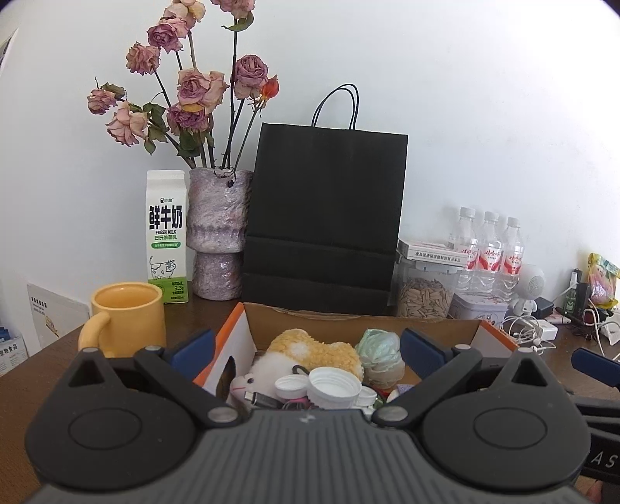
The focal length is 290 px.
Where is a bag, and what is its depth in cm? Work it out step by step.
Position in the image: (324, 216)
Edges: (252, 189), (401, 205)
Span in pixels = √((401 − 252)² + (205 − 189)²) = 150 px
Physical span ≈ 24.9 cm
Distance = focal length × physical span ÷ span in pixels = 290 × 24.9 ÷ 150 = 48.1 cm
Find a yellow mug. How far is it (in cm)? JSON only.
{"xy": [126, 322], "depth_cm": 26.5}
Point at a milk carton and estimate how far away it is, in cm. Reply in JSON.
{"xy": [166, 191], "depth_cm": 43.1}
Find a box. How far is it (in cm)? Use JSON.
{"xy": [465, 307], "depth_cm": 45.9}
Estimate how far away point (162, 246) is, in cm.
44.4
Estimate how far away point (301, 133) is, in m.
0.458
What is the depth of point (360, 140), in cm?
44.5
